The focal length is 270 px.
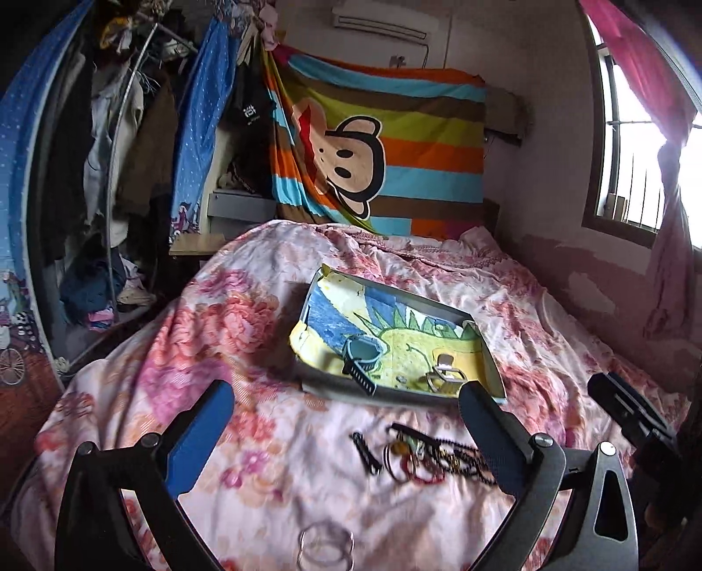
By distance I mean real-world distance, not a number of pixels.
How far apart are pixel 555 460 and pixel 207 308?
1.553 ft

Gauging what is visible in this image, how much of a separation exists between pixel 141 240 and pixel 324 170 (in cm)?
104.3

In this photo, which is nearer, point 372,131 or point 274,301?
point 274,301

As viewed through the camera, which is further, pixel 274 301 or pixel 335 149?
pixel 335 149

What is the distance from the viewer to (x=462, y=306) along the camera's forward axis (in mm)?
816

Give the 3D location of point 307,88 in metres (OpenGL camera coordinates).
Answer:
(-0.229, 1.283, -1.196)

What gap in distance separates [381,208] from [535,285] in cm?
103.5

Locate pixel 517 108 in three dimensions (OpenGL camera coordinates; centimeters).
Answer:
(132.3, 152.6, -134.2)

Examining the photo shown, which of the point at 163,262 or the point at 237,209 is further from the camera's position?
the point at 237,209

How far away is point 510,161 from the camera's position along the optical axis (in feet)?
5.339

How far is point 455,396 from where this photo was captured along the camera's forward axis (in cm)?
34.9

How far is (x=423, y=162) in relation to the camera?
5.087 ft

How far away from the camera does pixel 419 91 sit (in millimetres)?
1336

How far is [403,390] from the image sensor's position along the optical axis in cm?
33.9

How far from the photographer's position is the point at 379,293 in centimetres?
54.4

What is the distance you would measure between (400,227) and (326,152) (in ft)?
2.216

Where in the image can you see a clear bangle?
[326,546]

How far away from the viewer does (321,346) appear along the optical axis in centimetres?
39.2

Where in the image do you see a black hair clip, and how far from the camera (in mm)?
[366,452], 270 mm
